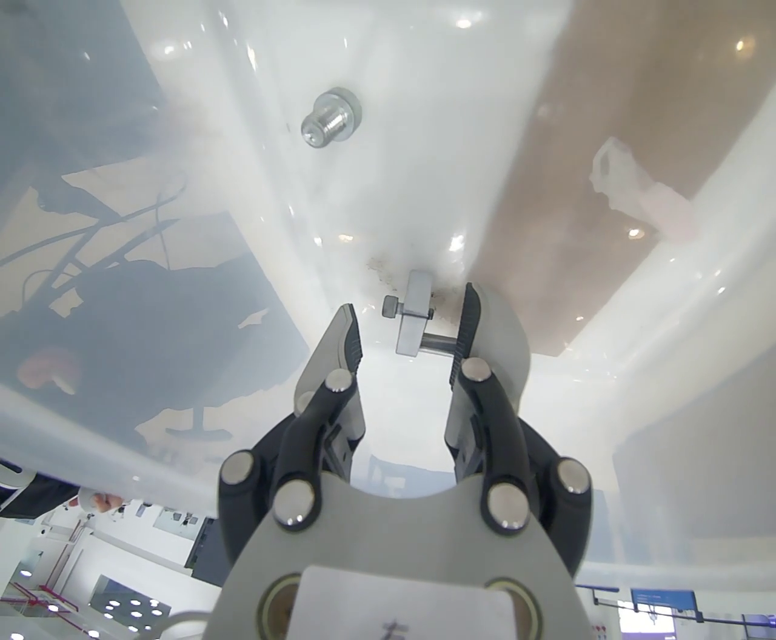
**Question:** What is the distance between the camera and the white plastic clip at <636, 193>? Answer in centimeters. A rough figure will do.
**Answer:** It's about 9 cm away.

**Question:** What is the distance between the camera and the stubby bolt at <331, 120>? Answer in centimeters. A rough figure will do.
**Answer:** It's about 8 cm away.

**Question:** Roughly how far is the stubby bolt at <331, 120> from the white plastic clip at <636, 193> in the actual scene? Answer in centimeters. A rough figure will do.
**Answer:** Estimated: 10 cm.

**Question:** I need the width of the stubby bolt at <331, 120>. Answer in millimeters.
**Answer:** Somewhere near 13 mm.

